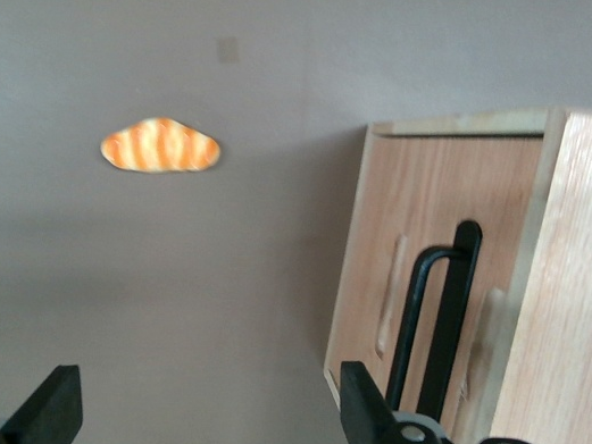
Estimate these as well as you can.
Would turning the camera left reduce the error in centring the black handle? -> No
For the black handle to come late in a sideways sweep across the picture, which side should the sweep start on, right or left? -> Left
